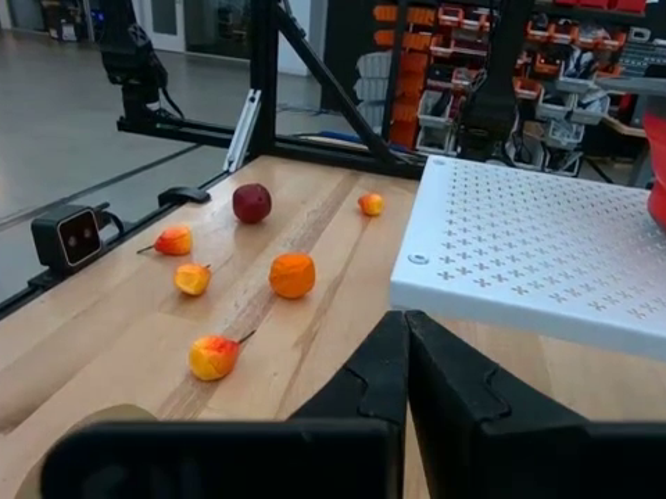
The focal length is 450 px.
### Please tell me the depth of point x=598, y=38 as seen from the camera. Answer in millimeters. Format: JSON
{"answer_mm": 2056}

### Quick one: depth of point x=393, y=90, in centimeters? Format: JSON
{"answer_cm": 291.3}

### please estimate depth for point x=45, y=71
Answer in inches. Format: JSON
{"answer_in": 212.8}

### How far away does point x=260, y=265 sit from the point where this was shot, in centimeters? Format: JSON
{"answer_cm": 46.2}

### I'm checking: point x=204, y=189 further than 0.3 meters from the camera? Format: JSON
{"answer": true}

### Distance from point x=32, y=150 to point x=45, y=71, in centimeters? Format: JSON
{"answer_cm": 297.5}

